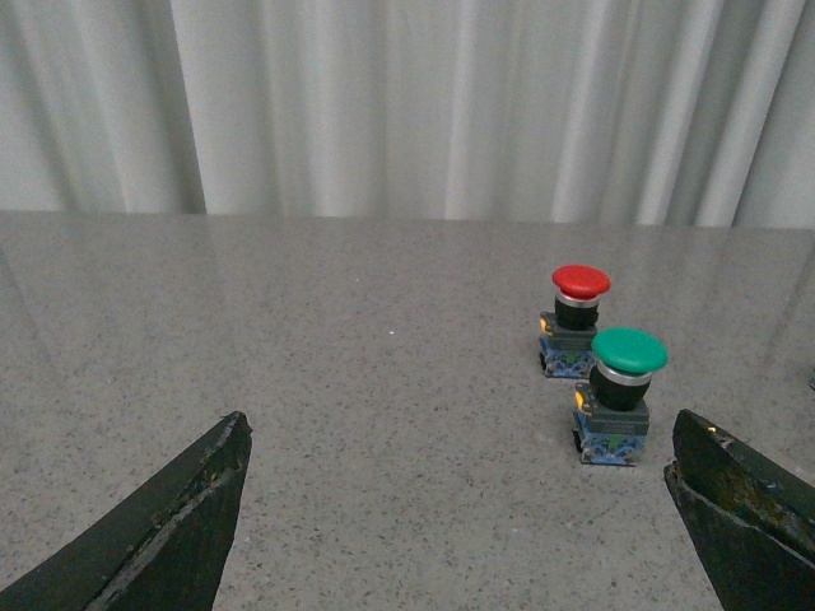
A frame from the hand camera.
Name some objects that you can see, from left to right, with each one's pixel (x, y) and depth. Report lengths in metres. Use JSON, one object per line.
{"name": "red push button", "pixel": [576, 281], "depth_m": 0.340}
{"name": "green push button", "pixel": [634, 351], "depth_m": 0.256}

